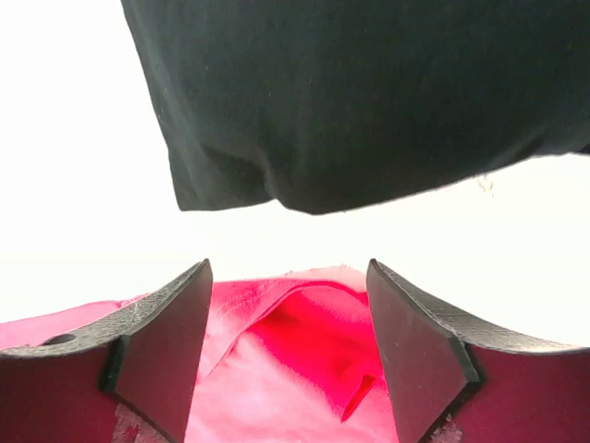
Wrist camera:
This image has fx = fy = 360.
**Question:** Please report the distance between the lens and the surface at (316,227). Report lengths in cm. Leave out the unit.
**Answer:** 21.3

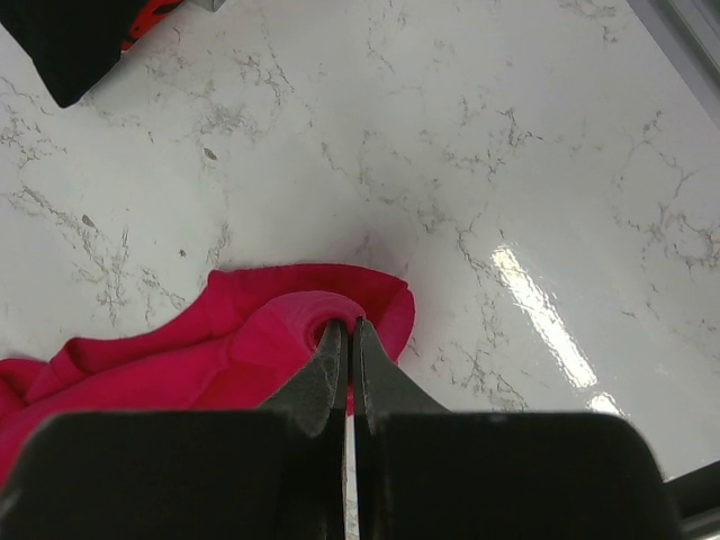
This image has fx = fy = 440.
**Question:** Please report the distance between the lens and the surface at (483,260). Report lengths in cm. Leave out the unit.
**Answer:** 29.1

